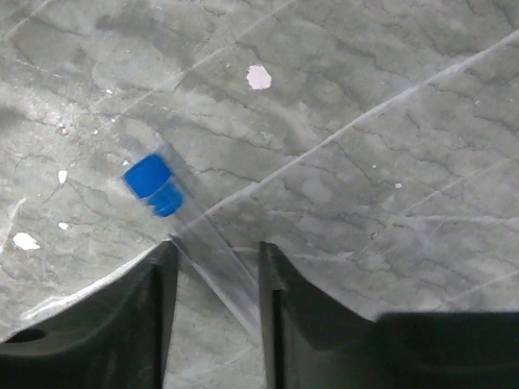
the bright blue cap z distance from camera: 0.14 meters.
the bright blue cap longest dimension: 0.02 meters.
